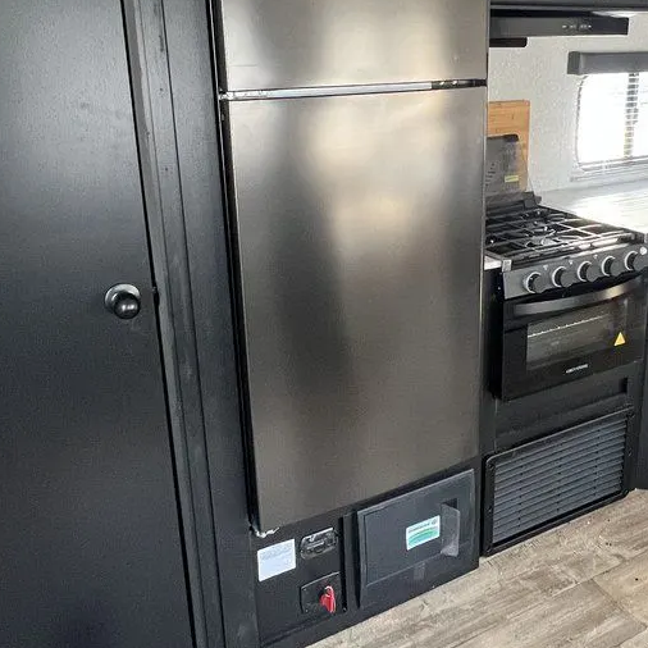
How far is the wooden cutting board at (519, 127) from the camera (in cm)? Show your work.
Edges: (523, 99), (520, 188)
Real span ~ 34.3 cm
Apparent span = sqrt((523 - 520)**2 + (188 - 99)**2) = 89 px
Focal length ~ 690 px
Distance = focal length * real span / apparent span = 690 * 34.3 / 89 = 265.9 cm
